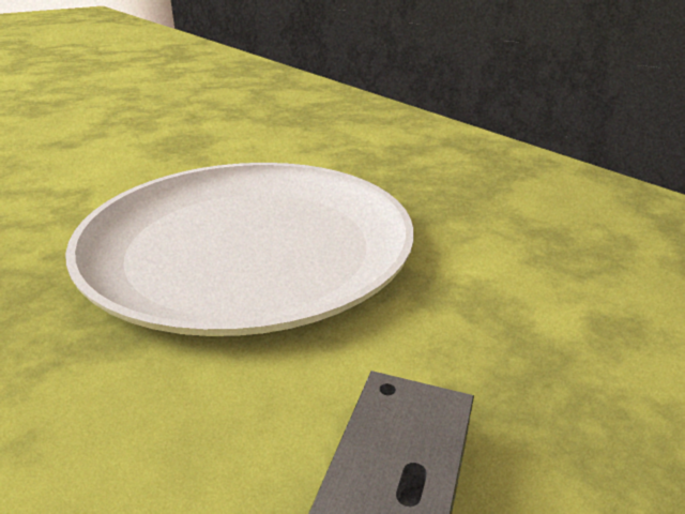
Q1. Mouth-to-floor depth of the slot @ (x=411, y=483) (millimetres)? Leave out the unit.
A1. 12

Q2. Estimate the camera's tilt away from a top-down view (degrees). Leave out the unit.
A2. 59

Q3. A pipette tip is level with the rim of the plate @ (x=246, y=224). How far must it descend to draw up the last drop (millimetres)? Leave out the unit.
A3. 14

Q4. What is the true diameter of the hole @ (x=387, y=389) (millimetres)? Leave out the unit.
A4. 6

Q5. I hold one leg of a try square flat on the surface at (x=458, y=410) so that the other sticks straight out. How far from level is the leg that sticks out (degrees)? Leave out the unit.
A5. 90

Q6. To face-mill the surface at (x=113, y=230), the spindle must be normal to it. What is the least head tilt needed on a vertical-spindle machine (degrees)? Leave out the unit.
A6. 22

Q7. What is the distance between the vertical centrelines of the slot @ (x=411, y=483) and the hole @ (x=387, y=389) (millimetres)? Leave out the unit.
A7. 41

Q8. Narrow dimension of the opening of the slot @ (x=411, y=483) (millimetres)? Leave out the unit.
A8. 8

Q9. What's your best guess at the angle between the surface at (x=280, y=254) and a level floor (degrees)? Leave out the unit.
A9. 0

